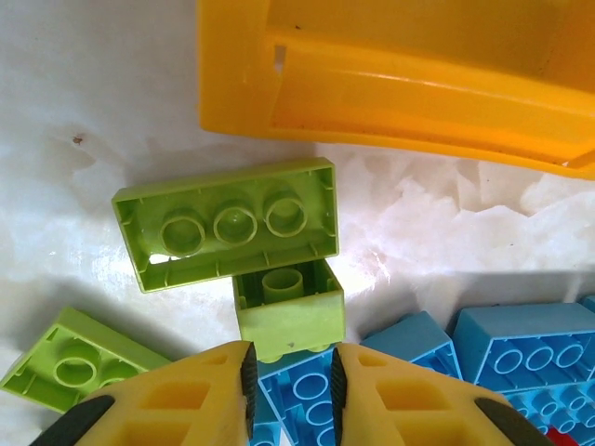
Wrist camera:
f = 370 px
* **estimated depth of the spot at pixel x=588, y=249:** 0.165 meters
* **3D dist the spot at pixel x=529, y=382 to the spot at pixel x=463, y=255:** 0.065 meters
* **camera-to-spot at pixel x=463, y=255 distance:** 0.151 meters
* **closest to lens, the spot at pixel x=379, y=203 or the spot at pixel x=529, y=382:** the spot at pixel x=379, y=203
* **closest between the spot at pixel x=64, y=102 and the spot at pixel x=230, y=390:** the spot at pixel x=230, y=390
